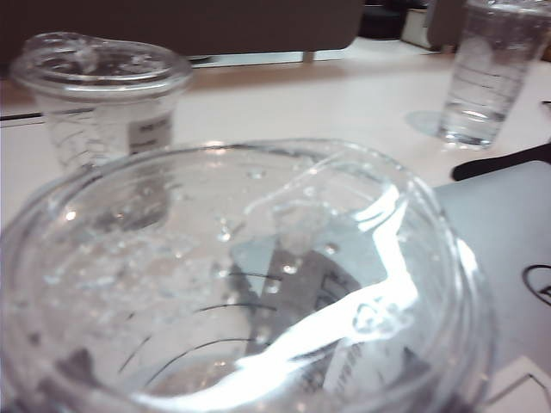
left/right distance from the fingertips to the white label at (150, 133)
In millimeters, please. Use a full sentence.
With respect to the gripper tips, the lateral displacement of the white label at (150, 133) is 70 millimeters to the left.
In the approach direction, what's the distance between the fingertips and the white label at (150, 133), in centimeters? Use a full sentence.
The white label at (150, 133) lies ahead of the gripper tips, along the gripper axis, by 16 centimeters.
